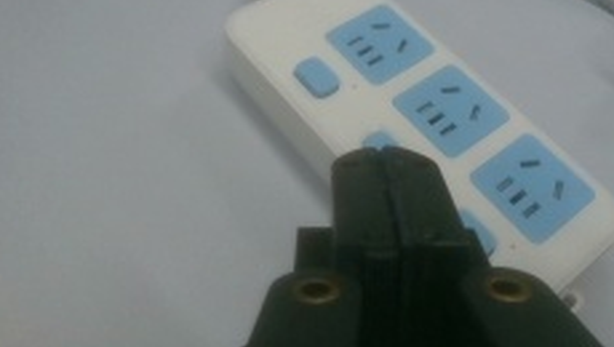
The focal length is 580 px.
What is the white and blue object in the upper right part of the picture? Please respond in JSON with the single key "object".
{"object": "power strip"}
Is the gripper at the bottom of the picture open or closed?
The gripper is closed.
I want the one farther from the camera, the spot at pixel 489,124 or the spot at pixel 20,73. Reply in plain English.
The spot at pixel 20,73.
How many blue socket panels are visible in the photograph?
There are three blue socket panels visible.
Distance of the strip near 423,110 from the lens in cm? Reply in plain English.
The strip near 423,110 sits about 22.1 cm away.
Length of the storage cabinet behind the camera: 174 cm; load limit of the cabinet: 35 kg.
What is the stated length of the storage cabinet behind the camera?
The stated length of the storage cabinet is 174 cm.
